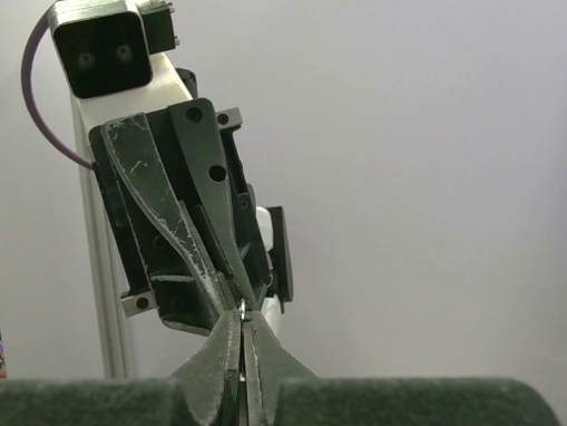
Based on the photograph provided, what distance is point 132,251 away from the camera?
0.797 feet

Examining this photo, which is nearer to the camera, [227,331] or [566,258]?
[227,331]

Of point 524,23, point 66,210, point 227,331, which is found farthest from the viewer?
point 66,210

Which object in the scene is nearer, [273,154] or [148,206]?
[148,206]

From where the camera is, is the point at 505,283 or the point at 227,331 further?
the point at 505,283

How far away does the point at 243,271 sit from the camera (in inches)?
7.49

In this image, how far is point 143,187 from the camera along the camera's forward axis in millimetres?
216

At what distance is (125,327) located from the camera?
0.78m

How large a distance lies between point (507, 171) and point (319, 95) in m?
0.31

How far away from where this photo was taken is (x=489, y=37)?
0.75 m

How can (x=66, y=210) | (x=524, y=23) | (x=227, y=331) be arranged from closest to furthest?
(x=227, y=331), (x=524, y=23), (x=66, y=210)

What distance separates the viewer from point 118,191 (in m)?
0.23

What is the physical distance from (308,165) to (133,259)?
21.64 inches

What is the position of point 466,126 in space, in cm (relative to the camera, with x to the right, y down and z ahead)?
(27.6, -13.1, 75.6)

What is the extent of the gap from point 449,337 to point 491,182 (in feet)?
0.81

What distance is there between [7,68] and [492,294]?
101.8 centimetres

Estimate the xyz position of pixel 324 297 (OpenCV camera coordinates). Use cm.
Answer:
(6.4, 13.4, 77.8)

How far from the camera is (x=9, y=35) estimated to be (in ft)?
3.18

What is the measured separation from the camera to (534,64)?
747mm

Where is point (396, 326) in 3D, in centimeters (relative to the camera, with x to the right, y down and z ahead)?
(17.5, 17.8, 77.3)

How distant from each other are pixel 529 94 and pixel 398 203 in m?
0.25

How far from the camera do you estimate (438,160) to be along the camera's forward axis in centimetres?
76.0

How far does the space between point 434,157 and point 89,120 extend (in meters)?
0.61
